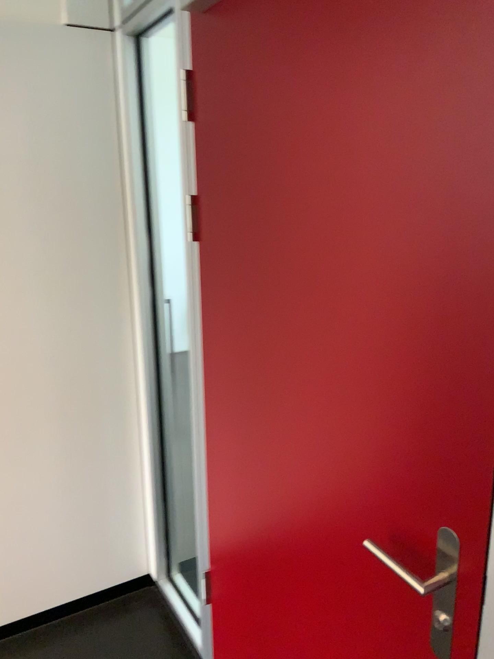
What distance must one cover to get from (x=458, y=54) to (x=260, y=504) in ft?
3.56

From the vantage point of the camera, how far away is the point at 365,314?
0.91 m

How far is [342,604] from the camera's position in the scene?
1.09 meters

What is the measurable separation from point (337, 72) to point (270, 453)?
82 centimetres

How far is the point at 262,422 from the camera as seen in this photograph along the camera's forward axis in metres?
1.31

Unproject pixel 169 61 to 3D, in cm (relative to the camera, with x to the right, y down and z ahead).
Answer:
(-24, -83, 175)

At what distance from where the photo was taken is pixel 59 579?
2117mm

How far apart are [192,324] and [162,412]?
0.44 metres

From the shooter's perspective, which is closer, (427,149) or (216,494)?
(427,149)

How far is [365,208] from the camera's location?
89cm

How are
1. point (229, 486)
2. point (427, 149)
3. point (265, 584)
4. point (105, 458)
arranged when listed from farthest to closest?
point (105, 458) > point (229, 486) > point (265, 584) > point (427, 149)

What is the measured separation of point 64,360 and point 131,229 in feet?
1.73

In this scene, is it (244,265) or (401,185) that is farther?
(244,265)

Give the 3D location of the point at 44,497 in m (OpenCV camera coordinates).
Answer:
(-0.74, 0.64, 2.02)

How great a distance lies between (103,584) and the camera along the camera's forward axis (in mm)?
2215

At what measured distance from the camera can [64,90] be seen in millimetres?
1786

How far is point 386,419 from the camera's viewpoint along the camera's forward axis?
2.99ft

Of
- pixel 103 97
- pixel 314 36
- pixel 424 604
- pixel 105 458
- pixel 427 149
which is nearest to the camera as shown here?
pixel 427 149

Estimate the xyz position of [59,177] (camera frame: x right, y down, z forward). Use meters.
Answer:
(-0.62, -0.48, 1.83)

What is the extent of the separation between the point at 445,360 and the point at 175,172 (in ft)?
4.31

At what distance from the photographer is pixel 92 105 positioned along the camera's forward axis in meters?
1.84

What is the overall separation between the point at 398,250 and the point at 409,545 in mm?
492

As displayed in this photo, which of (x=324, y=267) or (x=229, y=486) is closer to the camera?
(x=324, y=267)
